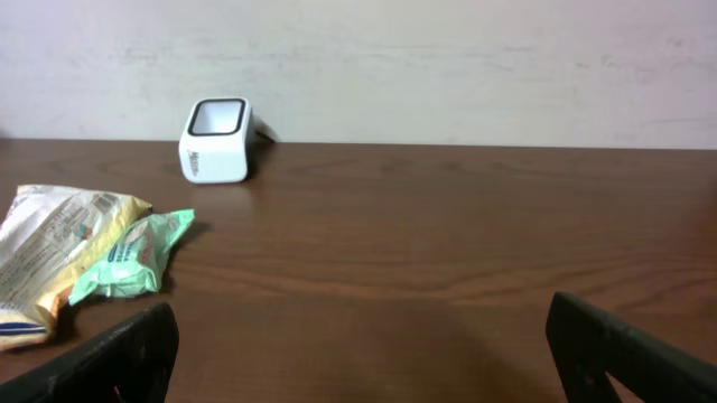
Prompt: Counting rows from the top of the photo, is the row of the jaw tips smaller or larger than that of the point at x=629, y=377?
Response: The row number is smaller for the jaw tips.

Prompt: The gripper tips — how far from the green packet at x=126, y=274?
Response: 286mm, roughly.

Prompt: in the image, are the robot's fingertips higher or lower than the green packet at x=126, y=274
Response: In the image, the robot's fingertips appear lower than the green packet at x=126, y=274.

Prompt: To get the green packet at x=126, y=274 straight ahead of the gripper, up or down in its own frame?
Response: In the gripper's own frame, pointing straight at the green packet at x=126, y=274 requires the gripper to move down.

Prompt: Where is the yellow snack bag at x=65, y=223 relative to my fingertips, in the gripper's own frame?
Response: It's 269mm to the left, 86mm down and 220mm forward.

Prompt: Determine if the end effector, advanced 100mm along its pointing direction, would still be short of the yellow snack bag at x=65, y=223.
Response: yes

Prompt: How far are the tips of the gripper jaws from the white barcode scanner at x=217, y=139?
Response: Something like 431mm.

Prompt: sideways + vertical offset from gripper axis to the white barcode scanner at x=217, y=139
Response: It's 181mm to the left and 52mm down.

